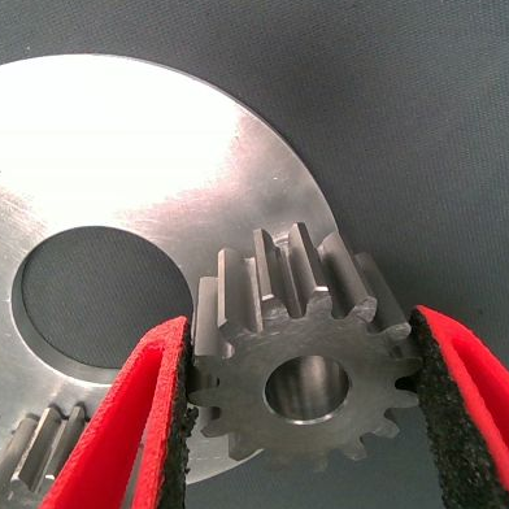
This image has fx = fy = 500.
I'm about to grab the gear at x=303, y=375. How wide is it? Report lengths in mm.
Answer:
38
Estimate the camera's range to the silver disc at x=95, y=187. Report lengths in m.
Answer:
0.127
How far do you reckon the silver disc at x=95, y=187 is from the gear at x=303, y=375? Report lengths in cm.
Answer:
7.0
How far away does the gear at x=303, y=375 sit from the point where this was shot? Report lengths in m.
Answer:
0.094
